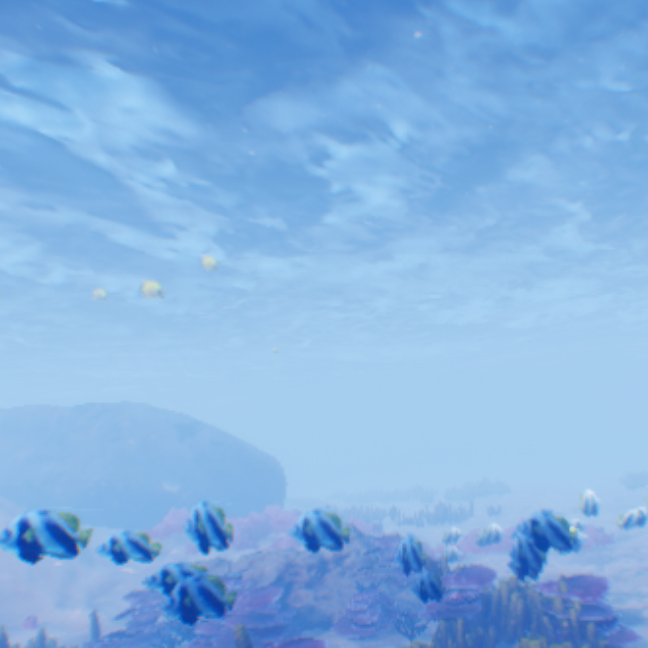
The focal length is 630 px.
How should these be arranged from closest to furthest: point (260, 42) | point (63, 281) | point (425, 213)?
point (260, 42) < point (425, 213) < point (63, 281)

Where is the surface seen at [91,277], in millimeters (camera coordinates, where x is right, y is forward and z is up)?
(-10952, 31947, 2082)

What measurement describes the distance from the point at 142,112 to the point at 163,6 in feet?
14.1

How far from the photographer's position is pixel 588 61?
16174 mm

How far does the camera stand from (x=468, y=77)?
1672cm

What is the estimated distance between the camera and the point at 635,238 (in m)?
30.8

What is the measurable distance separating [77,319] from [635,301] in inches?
1536

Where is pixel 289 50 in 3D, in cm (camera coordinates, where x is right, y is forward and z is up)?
(-70, 1544, 638)

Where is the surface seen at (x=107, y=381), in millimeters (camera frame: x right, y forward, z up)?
(-21616, 66653, -6155)

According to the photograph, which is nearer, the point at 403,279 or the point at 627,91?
the point at 627,91

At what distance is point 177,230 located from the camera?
86.8 ft

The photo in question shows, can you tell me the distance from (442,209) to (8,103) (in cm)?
1527

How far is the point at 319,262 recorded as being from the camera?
3162 centimetres

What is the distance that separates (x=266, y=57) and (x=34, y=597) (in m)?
14.0

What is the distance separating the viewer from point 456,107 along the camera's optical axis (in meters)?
18.1

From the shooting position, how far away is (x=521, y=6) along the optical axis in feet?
46.4

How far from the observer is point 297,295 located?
37703mm

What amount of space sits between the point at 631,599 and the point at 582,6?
41.9 ft

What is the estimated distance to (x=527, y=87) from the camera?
17248 mm

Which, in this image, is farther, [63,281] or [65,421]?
[63,281]

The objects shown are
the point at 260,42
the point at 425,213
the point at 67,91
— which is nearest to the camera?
the point at 260,42

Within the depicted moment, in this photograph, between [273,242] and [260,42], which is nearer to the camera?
[260,42]

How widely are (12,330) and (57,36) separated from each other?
30.8 metres
